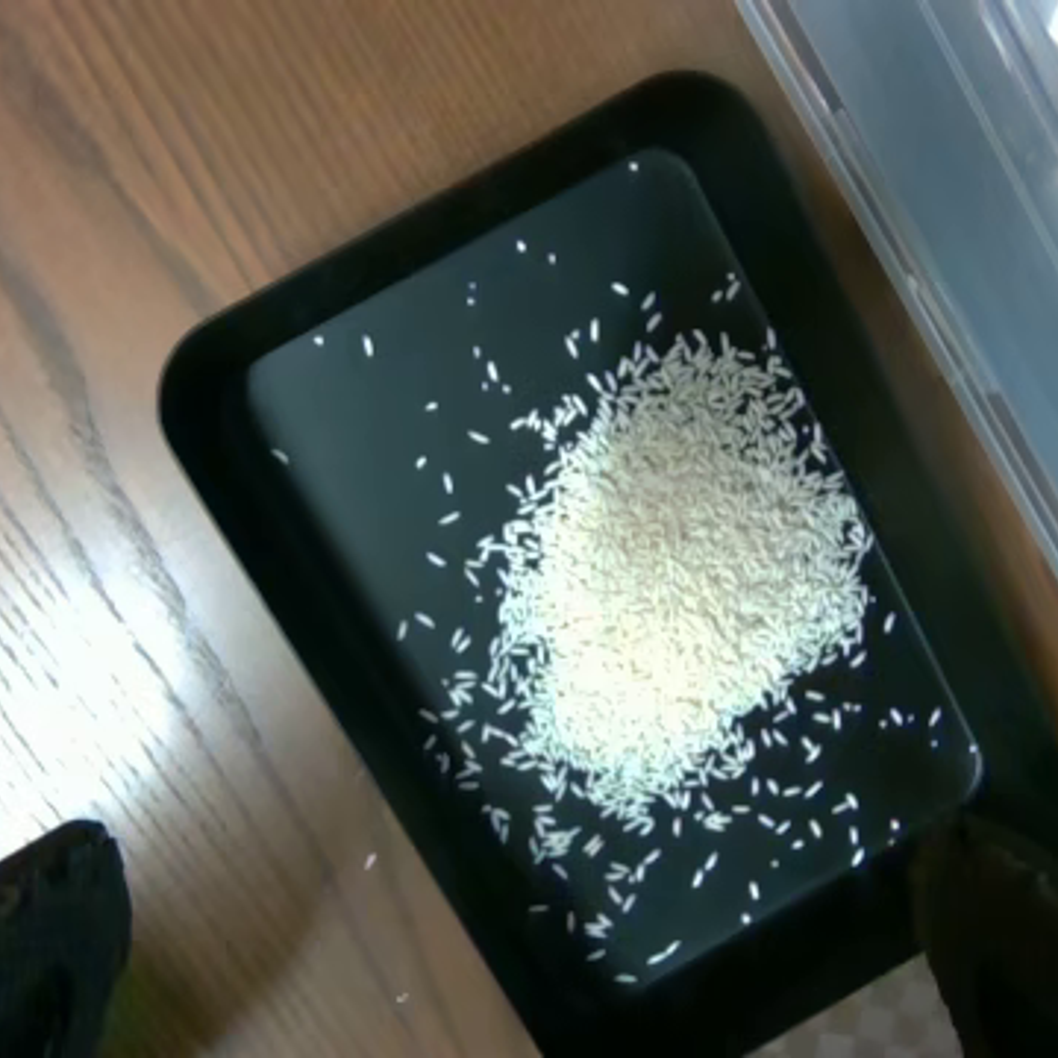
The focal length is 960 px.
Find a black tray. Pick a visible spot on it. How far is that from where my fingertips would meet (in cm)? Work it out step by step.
Where the fingertips would meet: pixel (505, 868), depth ≈ 9.5 cm
Black tray: pixel (648, 195), depth ≈ 30.0 cm
Forward = object depth − fingertip depth = 30.0 − 9.5 = 20.5 cm
Right of the fingertips ≈ 4.3 cm
Down from the fingertips ≈ -13.9 cm
Straight-line distance = √(forward² + right² + down²) = √(20.5² + 4.3² + (-13.9)²) = 25.1 cm
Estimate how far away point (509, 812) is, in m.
0.318
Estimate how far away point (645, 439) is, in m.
0.308
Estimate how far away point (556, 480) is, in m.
0.307
